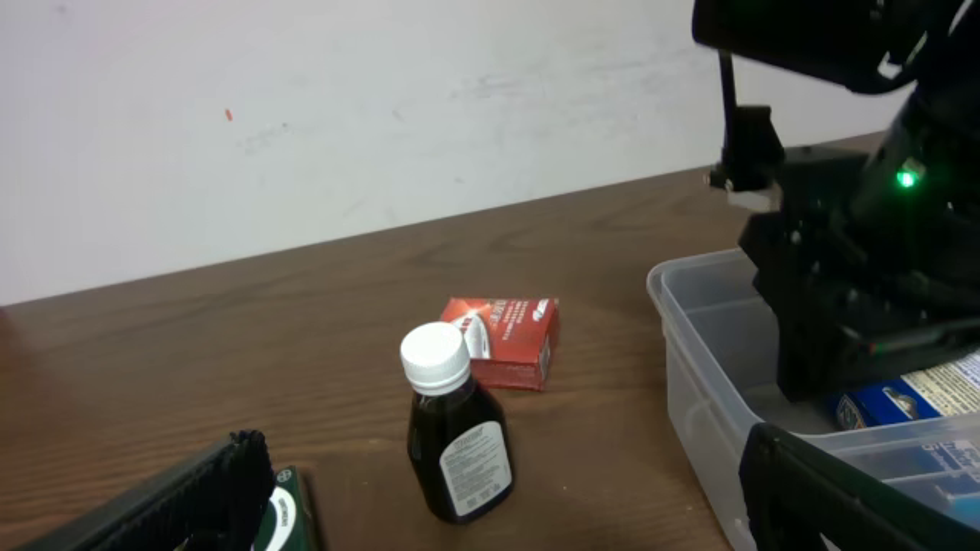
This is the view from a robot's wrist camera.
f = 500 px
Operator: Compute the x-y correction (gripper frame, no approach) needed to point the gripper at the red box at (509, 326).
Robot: Right 1.1 cm; down 11.4 cm.
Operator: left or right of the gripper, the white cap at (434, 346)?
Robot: Left.
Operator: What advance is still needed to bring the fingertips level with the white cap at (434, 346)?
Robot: 11.4 cm.
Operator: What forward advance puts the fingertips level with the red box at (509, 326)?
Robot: 22.8 cm.
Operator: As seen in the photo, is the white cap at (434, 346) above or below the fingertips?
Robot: Above.
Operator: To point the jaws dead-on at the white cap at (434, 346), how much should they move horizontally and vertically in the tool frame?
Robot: Left 2.6 cm; down 5.3 cm.
